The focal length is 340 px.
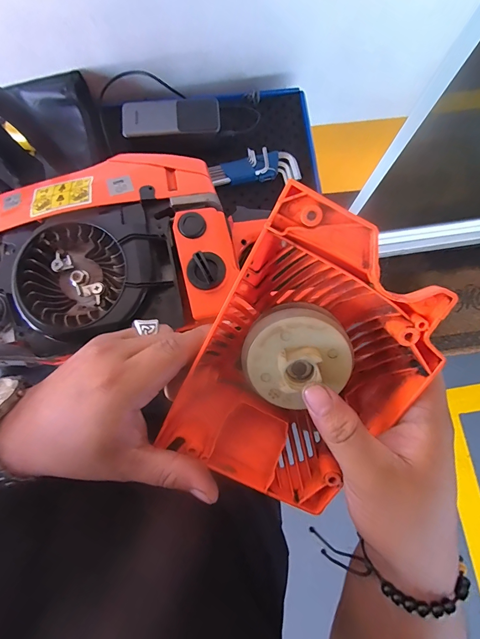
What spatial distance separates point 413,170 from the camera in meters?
1.292

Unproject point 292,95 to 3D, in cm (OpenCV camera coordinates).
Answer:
(8.0, -34.1, 51.4)

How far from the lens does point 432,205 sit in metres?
1.389

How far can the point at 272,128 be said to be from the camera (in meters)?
0.501

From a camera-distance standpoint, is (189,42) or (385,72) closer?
(189,42)

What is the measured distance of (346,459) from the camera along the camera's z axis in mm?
187

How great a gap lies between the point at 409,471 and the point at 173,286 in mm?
228

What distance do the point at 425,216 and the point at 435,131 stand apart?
0.314m

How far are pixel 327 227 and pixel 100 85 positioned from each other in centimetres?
49.2

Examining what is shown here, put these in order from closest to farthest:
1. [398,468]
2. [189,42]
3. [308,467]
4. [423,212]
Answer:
[398,468], [308,467], [189,42], [423,212]

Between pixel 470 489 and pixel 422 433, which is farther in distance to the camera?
pixel 470 489

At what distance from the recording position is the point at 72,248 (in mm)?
317

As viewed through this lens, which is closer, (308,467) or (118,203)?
(308,467)

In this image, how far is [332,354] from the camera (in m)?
0.210

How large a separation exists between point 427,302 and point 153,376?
162 millimetres

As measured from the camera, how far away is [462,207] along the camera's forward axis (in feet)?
4.672

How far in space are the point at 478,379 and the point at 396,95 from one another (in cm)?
122.1

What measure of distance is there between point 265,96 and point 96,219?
358 millimetres

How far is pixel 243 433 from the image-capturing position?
0.245m

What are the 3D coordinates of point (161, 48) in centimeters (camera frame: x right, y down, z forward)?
(-10.3, -35.8, 44.5)

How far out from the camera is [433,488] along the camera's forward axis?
0.184 metres

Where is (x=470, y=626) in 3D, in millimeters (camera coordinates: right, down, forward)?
(804, 1073, 1175)

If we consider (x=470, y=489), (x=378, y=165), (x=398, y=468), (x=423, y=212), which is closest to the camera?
(x=398, y=468)
